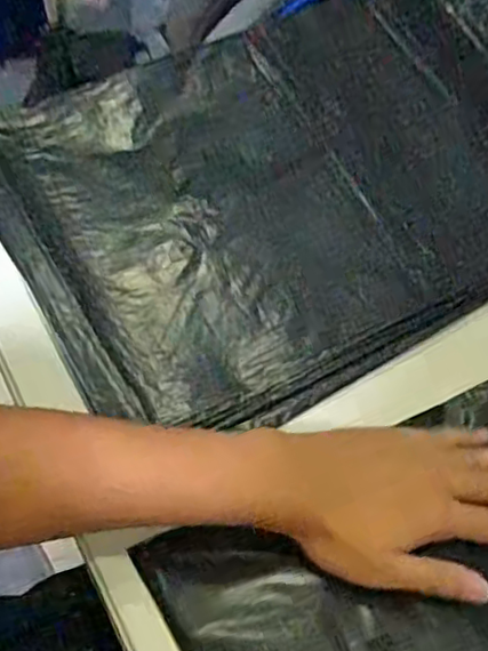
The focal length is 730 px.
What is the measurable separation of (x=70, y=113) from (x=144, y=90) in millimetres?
59

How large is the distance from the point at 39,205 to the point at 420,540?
1.200 feet

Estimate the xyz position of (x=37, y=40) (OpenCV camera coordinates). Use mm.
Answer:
(-342, -467, 1381)

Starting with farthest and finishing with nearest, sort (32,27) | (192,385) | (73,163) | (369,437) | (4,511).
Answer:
(32,27) > (73,163) > (192,385) > (369,437) > (4,511)

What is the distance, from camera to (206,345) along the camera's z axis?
1.674 feet

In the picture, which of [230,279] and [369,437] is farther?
[230,279]

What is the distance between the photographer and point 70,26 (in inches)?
54.26

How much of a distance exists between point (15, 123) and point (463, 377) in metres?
0.384

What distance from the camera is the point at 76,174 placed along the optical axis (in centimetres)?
58.9

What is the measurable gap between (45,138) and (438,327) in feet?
1.065

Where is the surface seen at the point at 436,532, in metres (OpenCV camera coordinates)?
(0.115, 0.123, 0.416)

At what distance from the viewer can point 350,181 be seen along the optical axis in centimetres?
59.0

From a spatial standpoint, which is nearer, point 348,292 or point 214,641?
point 214,641

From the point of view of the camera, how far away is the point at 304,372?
502 millimetres

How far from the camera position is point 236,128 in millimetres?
599

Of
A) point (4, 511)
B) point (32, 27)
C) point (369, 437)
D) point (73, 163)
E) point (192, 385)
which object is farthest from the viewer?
point (32, 27)

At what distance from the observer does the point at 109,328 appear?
51.3 centimetres

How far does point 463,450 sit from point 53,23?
45.59 inches

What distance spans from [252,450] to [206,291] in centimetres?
16.2

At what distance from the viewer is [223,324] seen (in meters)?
0.519

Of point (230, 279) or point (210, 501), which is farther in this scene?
point (230, 279)

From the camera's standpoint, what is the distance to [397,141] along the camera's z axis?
1.996ft

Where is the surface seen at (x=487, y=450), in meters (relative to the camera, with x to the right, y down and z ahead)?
(0.162, 0.082, 0.468)
